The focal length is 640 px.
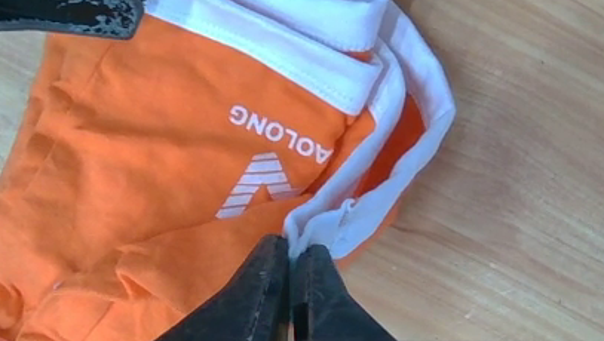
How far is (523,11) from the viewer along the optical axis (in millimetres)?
201

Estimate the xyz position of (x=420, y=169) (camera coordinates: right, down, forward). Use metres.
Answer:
(0.037, 0.000, 0.198)

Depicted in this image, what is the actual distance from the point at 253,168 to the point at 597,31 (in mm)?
119

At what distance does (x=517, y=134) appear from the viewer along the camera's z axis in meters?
0.211

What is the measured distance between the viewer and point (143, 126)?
210mm

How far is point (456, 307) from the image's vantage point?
22.9cm

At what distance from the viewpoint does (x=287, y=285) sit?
0.115 meters

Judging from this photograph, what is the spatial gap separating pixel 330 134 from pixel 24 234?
106 mm

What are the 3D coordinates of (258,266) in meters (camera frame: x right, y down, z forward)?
(-0.008, 0.018, 0.120)

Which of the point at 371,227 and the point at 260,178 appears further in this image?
the point at 260,178

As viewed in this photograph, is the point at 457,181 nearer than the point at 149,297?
No

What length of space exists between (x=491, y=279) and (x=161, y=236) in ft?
0.380

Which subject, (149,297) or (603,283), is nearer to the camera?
(149,297)

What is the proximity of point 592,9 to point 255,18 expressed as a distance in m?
0.106

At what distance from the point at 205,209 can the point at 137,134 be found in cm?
3.3

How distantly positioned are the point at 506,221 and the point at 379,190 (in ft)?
0.191

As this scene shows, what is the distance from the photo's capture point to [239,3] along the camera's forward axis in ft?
0.654

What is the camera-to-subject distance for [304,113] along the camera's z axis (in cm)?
20.6

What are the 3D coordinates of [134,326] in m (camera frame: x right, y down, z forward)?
(-0.051, 0.048, 0.194)

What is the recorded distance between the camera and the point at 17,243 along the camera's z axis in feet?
0.694

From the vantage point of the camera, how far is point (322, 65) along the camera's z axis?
0.645 feet
